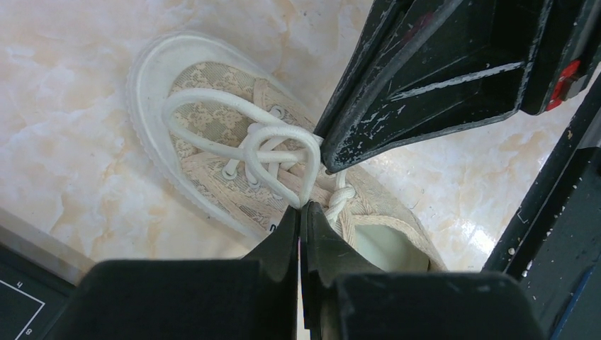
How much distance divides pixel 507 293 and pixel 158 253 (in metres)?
0.231

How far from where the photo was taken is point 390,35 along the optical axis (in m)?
0.106

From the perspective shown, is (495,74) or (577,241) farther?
(577,241)

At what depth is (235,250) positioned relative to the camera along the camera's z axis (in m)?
0.231

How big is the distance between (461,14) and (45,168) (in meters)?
0.253

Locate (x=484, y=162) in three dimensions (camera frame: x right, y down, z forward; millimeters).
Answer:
(165, -7, 280)

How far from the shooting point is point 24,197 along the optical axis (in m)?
0.200

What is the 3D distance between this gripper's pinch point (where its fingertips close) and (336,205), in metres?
0.021

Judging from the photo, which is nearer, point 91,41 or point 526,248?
point 91,41

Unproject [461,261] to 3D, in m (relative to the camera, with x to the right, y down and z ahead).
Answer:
(0.142, 0.083, 0.276)

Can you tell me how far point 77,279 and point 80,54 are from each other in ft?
0.503

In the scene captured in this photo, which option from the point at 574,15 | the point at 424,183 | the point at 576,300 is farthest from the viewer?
the point at 576,300

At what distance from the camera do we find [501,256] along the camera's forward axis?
1.000 feet

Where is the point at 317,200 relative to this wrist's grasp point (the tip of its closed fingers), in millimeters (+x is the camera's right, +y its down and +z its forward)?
(7, -3, 15)

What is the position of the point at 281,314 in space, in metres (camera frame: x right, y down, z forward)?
(-0.004, 0.025, 0.053)

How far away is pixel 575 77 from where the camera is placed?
0.359 ft

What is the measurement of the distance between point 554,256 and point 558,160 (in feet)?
0.333

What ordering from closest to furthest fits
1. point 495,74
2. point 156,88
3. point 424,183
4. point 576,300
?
1. point 495,74
2. point 156,88
3. point 424,183
4. point 576,300

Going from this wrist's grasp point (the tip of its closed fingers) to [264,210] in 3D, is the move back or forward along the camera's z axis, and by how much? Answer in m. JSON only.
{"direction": "forward", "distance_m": 0.031}

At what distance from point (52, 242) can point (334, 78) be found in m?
0.233

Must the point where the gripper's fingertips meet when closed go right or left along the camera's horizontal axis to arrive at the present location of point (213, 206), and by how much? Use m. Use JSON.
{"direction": "left", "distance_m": 0.056}

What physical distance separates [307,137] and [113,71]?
0.171m

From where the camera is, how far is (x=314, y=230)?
106 millimetres

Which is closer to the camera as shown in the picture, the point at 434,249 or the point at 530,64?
the point at 530,64

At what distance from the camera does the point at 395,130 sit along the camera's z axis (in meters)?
0.126

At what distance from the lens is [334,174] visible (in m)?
0.171

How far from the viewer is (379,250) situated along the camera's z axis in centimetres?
19.0
